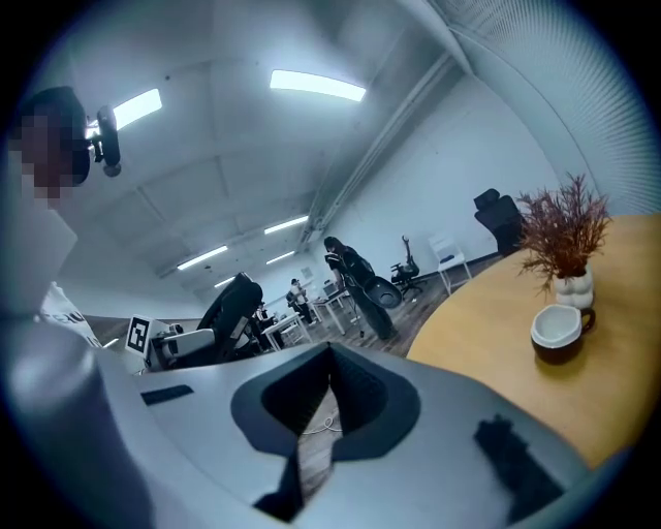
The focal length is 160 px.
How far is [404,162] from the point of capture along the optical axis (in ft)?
8.322

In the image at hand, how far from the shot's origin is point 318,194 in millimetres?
3560

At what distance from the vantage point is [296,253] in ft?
19.188

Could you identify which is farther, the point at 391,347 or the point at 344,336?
the point at 344,336

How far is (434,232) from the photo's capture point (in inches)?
104.27

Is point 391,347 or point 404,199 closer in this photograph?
point 391,347

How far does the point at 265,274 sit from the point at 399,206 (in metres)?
4.730

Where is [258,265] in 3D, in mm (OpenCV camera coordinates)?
(-2704, -8, 5389)

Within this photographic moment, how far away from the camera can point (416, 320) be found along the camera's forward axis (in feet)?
6.317

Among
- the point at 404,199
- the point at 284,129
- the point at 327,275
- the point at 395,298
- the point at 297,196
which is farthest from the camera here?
the point at 327,275

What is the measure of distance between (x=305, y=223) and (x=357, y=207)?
5.576 feet

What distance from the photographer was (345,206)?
14.512 ft

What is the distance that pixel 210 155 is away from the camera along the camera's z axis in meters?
1.818

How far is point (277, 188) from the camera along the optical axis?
11.183 feet

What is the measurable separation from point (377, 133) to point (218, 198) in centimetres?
358.2

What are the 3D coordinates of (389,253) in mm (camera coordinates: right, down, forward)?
(1452, -292, 3746)

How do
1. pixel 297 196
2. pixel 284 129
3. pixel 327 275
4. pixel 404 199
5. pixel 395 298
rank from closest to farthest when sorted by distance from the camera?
pixel 395 298, pixel 284 129, pixel 404 199, pixel 297 196, pixel 327 275

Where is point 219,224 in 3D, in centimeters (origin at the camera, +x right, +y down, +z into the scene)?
(-282.9, -102.0, 332.7)

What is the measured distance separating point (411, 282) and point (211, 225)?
190.60 inches

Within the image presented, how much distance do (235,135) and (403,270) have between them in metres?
3.745

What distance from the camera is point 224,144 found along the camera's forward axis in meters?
1.802

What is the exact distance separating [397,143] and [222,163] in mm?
3281
